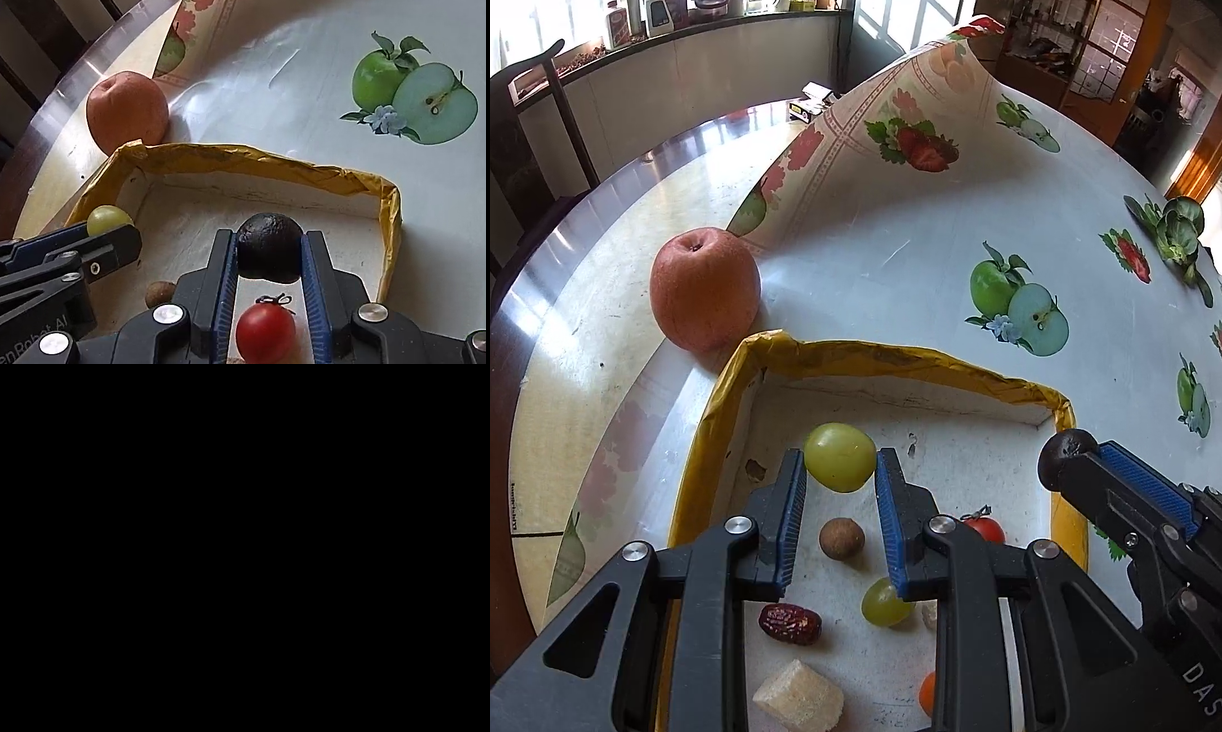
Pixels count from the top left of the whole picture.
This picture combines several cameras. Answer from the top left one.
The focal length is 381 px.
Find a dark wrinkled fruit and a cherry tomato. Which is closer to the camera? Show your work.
Dark wrinkled fruit: at (269, 238), depth ≈ 12.0 cm
Cherry tomato: at (264, 335), depth ≈ 16.5 cm
Compare the depths: 12.0 < 16.5
Answer: dark wrinkled fruit
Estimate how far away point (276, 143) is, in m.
0.27
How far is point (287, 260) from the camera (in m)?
0.12
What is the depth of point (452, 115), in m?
0.22
